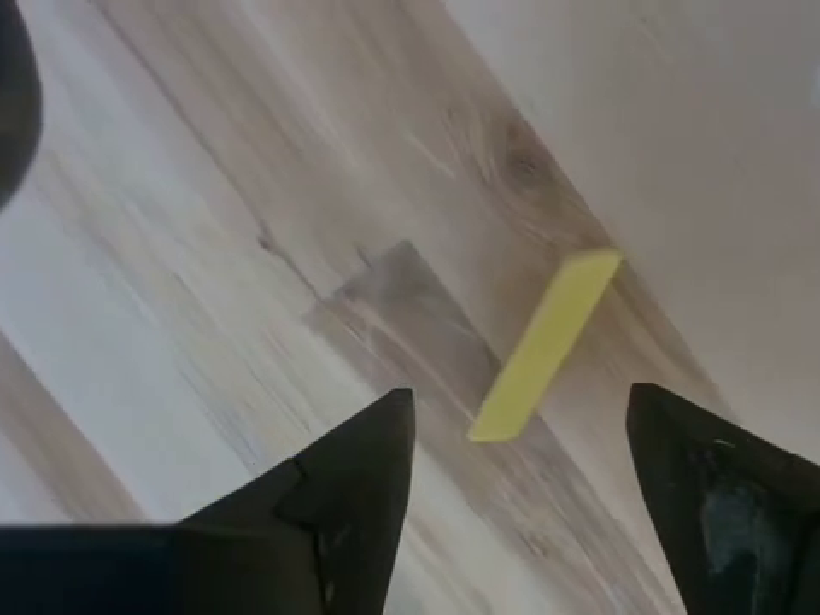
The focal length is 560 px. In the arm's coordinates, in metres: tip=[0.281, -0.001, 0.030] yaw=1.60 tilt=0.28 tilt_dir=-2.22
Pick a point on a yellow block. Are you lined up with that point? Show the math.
Yellow block: at (581, 281)
Spot straight below the gripper: (548, 359)
Error right in the picture ≈ 0.009 m
Error up in the picture ≈ 0.021 m
Picture right, in the arm's axes = (cos(yaw), sin(yaw)) = (cos(1.60), sin(1.60)) = (-0.029, 1.000)
Picture up, in the arm's axes = (-sin(yaw), cos(yaw)) = (-1.000, -0.029)
Move = error right × picture right + error up × picture up = 0.009 × (-0.029, 1.000) + 0.021 × (-1.000, -0.029) = (-0.021, 0.008) m
Target = tip + move = (0.281, -0.001) + (-0.021, 0.008) = (0.260, 0.007) m
Length of the move = √((-0.021)² + 0.008²) = 0.022 m
Lined up (within 0.02 m)? 0.022 ≥ 0.02, so no
